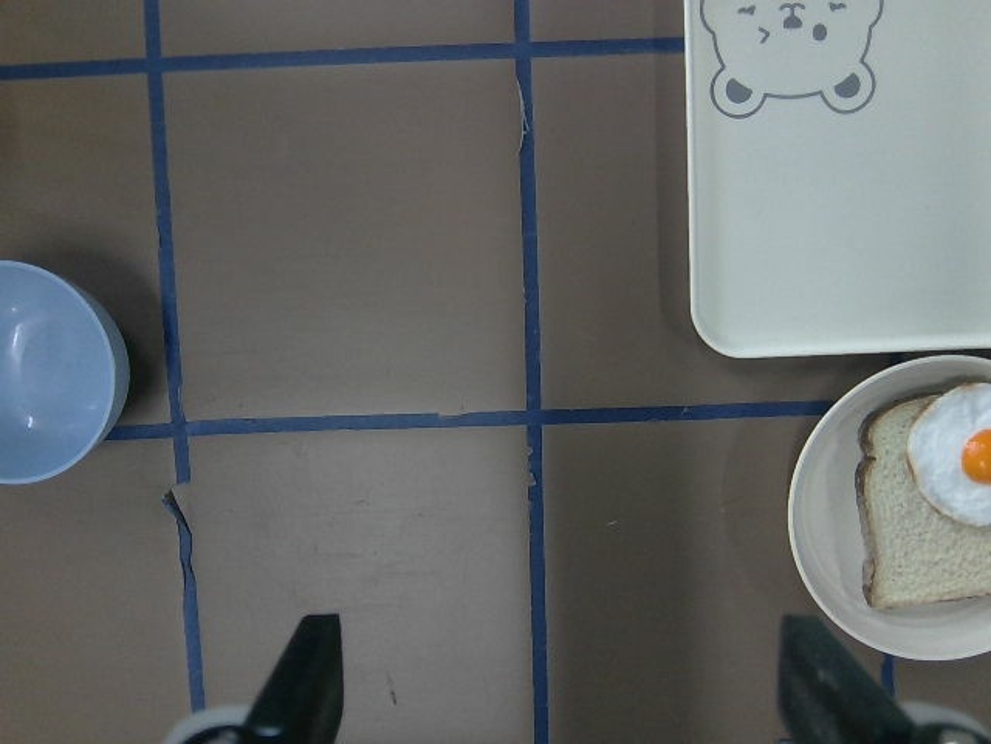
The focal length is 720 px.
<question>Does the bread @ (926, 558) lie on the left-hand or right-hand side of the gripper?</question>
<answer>right</answer>
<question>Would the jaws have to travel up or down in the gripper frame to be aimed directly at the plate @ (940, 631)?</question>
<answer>down</answer>
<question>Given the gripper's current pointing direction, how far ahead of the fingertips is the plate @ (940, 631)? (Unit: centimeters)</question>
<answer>30.2 cm</answer>
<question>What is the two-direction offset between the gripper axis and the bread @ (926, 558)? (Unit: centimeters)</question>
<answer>right: 26.6 cm and down: 9.5 cm</answer>
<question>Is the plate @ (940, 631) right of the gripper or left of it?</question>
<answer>right</answer>
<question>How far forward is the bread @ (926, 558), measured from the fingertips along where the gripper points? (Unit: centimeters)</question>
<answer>29.7 cm</answer>
